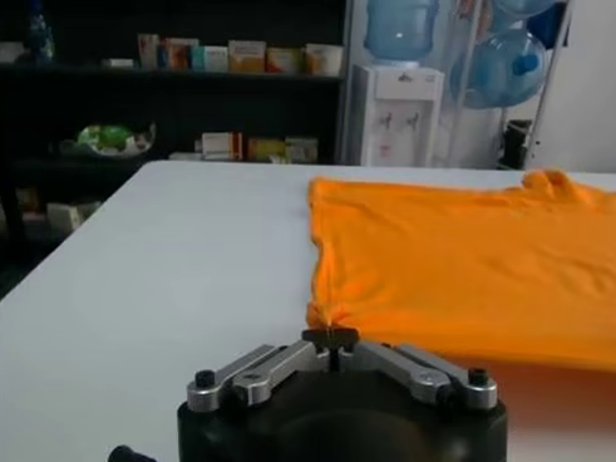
Need depth of the surface at (577,163) from the camera.
A) 98 centimetres
B) 320 centimetres
C) 216 centimetres
D) 145 centimetres
C)

Quick one: depth of the surface at (45,168)?
A) 273 centimetres
B) 167 centimetres
B)

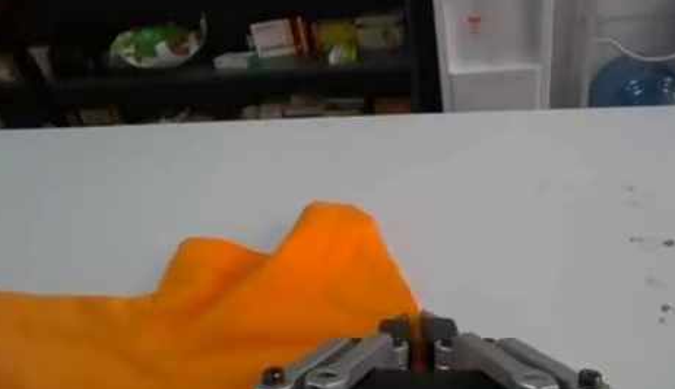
Need depth of the surface at (550,37) from the camera.
A) 251 centimetres
B) 523 centimetres
C) 120 centimetres
D) 58 centimetres
C)

Quick one: depth of the surface at (439,29)?
A) 126 centimetres
B) 65 centimetres
A)

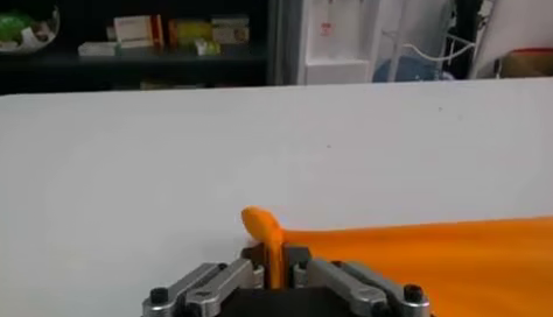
Need depth of the surface at (71,219) from the camera.
A) 24 centimetres
B) 17 centimetres
A)

Quick one: depth of the surface at (117,294)?
A) 20 centimetres
B) 10 centimetres
A)

